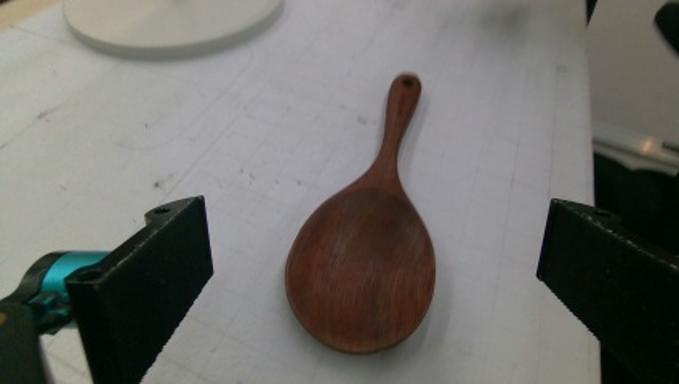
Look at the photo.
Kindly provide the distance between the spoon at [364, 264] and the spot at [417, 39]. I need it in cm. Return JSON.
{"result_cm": 25.2}
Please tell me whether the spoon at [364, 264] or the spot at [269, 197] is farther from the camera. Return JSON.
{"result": "spot at [269, 197]"}
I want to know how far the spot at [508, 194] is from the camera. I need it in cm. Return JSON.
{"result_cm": 22.4}
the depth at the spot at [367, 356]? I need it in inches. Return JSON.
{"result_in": 6.4}
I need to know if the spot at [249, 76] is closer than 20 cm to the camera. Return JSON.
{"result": false}
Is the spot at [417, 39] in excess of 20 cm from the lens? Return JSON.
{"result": true}
